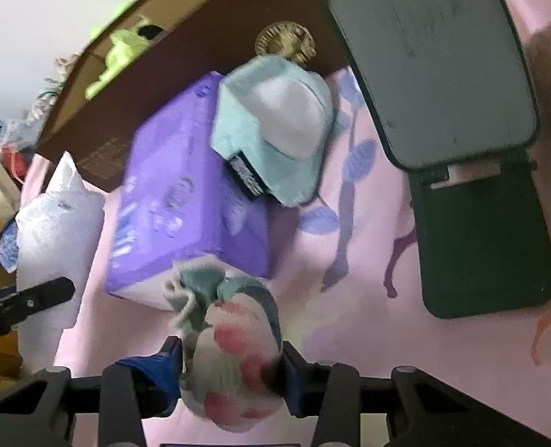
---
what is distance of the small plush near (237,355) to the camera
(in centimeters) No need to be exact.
Approx. 11 cm
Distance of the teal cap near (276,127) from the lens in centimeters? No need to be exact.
Approx. 22 cm
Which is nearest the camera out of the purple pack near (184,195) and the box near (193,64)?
The purple pack
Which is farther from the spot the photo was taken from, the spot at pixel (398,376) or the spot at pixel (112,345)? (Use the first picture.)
The spot at pixel (112,345)
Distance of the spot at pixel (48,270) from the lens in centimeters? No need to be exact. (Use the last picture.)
Approx. 22 cm
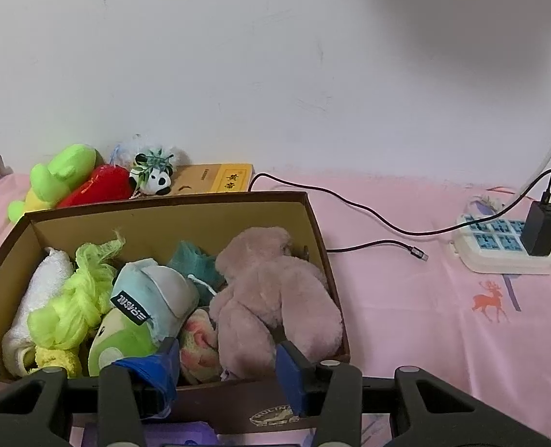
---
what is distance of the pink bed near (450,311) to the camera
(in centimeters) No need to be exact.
Approx. 38 cm
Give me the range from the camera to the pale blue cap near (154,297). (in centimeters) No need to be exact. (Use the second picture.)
Approx. 25 cm
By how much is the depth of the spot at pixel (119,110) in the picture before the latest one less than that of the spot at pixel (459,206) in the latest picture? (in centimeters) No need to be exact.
27 cm
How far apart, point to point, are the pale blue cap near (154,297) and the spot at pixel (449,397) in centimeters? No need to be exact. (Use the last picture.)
Approx. 22 cm
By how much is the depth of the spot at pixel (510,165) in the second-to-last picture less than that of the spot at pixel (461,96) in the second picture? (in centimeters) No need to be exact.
35 cm
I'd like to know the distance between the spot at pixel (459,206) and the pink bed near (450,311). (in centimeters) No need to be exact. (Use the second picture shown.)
Approx. 24 cm
